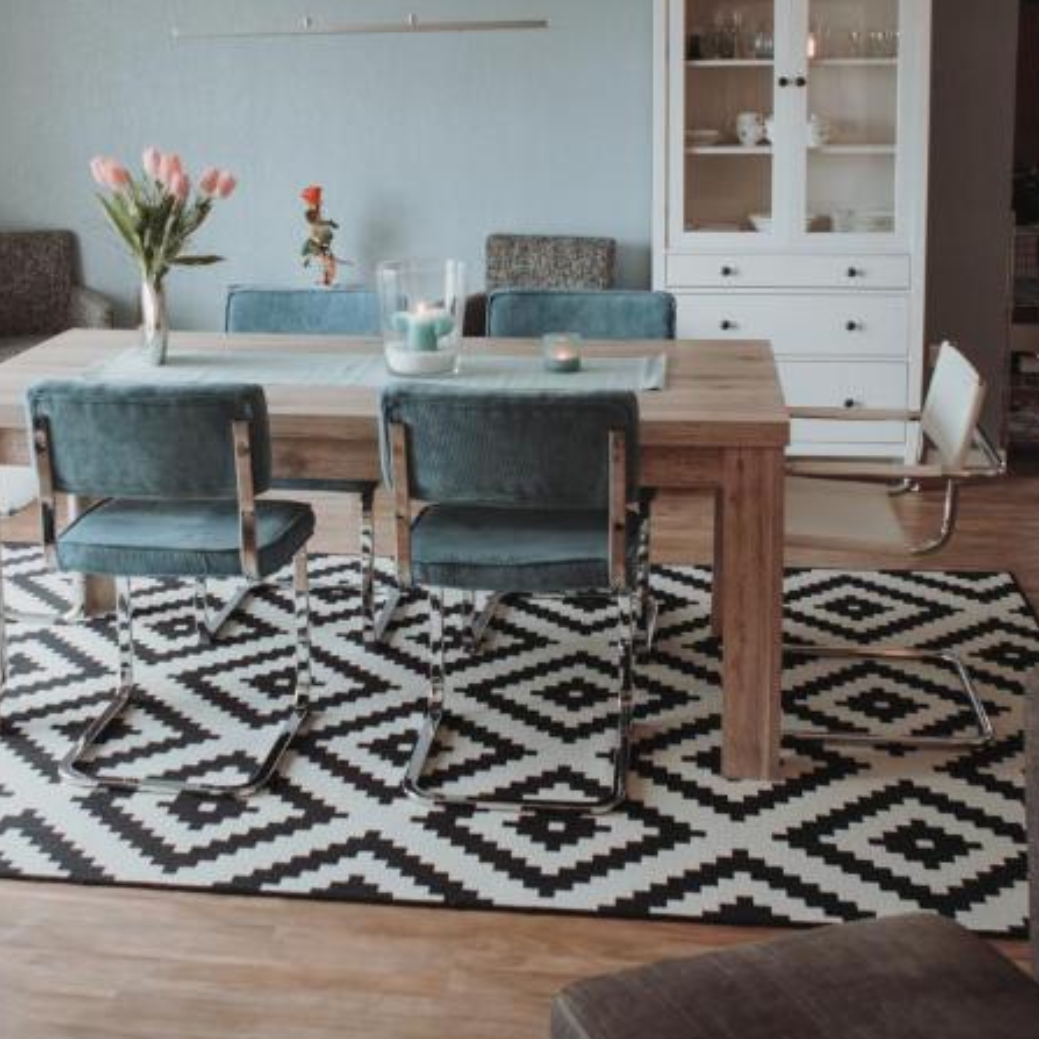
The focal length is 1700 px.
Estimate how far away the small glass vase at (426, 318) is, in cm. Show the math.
Edges: (421, 260), (421, 377)
Actual size ≈ 26.9 cm
Apparent size = 377 - 260 = 117 px
Distance from the camera = focal length × actual size / apparent size = 1700 × 26.9 / 117 = 390.9 cm
